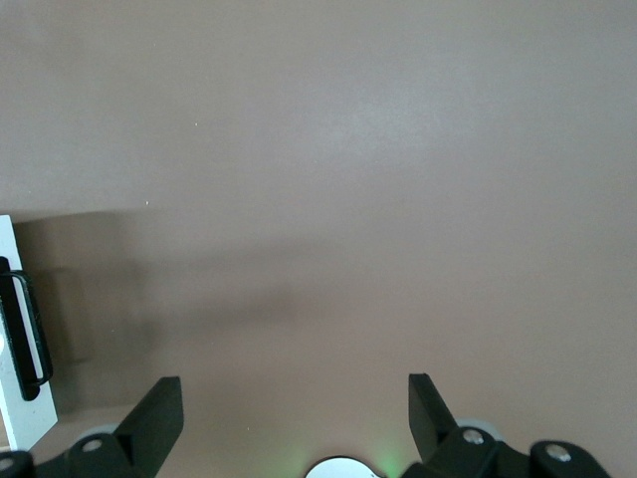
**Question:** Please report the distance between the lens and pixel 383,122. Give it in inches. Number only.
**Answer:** 24.2

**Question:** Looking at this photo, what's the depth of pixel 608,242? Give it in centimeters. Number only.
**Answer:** 64.2

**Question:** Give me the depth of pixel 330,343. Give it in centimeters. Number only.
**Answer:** 67.8

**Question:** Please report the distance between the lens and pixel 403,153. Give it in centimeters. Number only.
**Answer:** 62.2

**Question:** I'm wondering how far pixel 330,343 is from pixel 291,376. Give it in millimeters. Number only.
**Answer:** 96

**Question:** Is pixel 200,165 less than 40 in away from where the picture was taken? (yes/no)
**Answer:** Yes.

